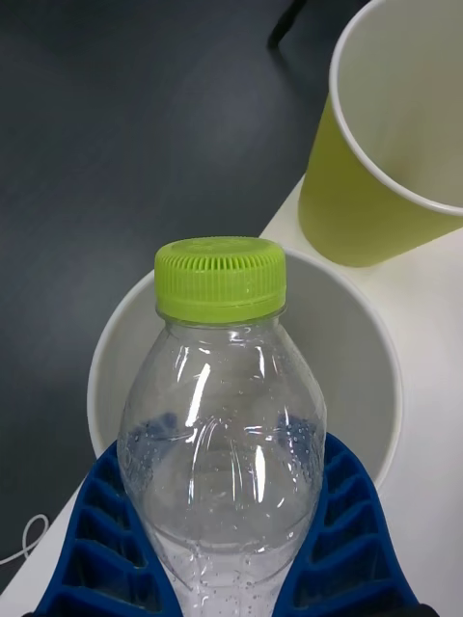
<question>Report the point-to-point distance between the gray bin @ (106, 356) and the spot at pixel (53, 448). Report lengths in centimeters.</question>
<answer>110.2 cm.</answer>
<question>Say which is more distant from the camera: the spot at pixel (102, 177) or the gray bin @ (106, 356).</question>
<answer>The spot at pixel (102, 177).</answer>
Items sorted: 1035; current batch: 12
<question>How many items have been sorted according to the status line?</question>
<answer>According to the status line, 1035 items have been sorted.</answer>
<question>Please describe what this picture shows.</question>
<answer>A blue gripper holds a clear plastic bottle with a green cap above a whitish round container, with a yellow-green container standing nearby on a white surface.</answer>
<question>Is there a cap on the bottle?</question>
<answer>Yes, the bottle has a cap on it.</answer>
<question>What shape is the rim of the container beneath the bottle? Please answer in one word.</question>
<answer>Round.</answer>
